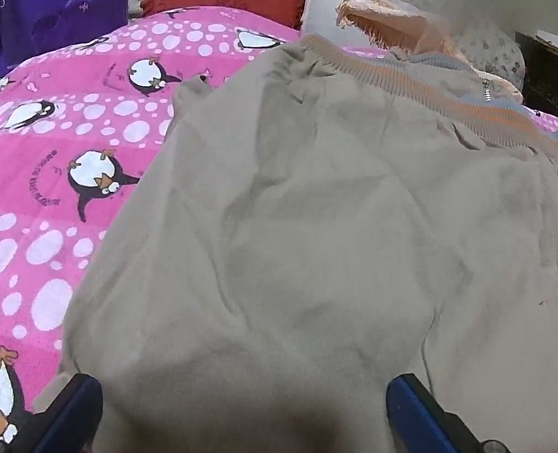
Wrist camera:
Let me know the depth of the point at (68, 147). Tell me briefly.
The point at (68, 147) lies at roughly 186 mm from the camera.
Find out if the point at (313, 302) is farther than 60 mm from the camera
Yes
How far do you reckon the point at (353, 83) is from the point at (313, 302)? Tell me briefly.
The point at (353, 83) and the point at (313, 302) are 164 mm apart.
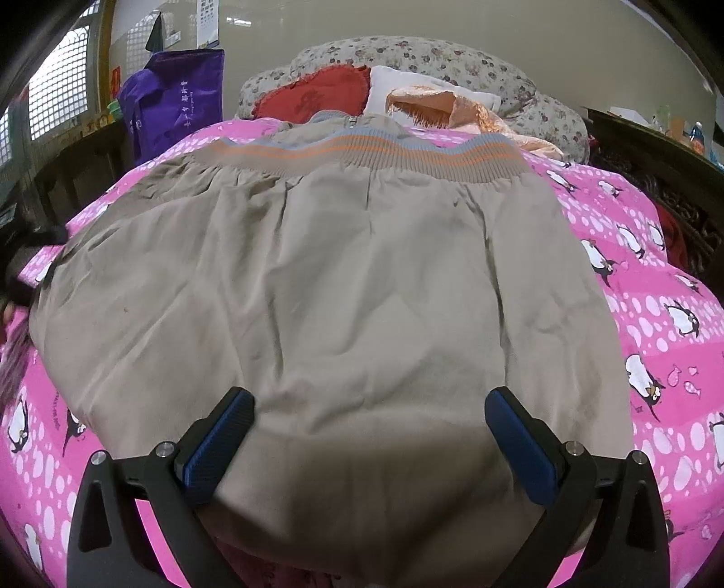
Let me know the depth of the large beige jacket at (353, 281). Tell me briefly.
The large beige jacket at (353, 281) lies at roughly 132 mm from the camera.
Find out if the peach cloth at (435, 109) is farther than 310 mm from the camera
Yes
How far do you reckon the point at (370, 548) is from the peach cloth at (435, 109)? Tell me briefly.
The point at (370, 548) and the peach cloth at (435, 109) are 774 mm apart.
